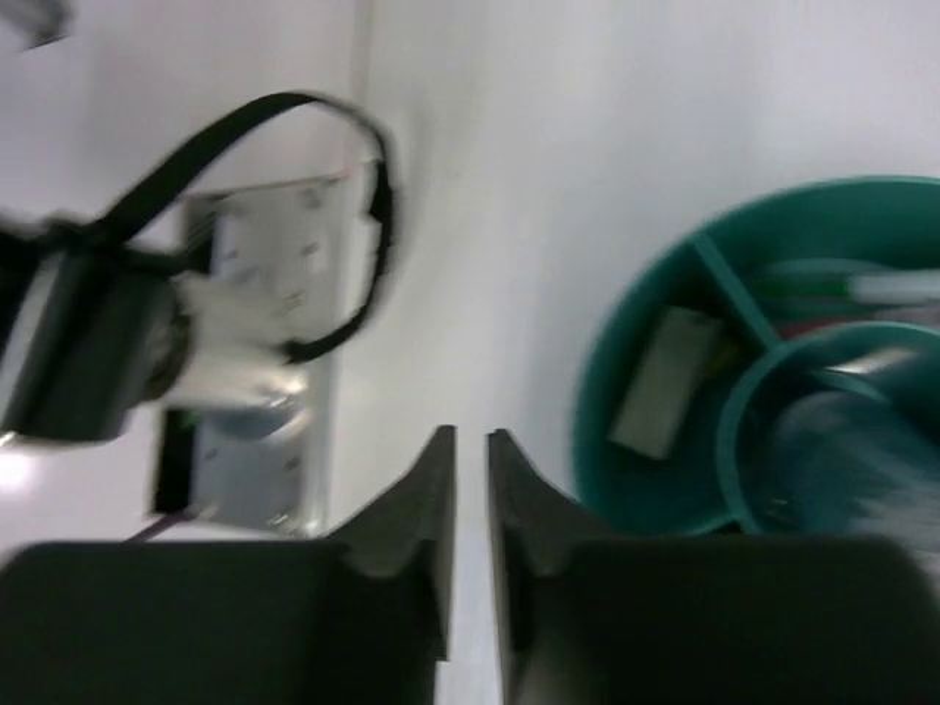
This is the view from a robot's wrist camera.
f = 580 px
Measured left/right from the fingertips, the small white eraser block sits 7.0 centimeters right.
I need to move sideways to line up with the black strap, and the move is 11.2 centimeters left.
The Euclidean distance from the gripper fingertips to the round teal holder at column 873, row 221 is 13.1 centimeters.
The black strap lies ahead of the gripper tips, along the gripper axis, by 10.1 centimeters.
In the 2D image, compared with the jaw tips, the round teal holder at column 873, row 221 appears higher.
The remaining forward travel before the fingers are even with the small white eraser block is 4.9 centimeters.
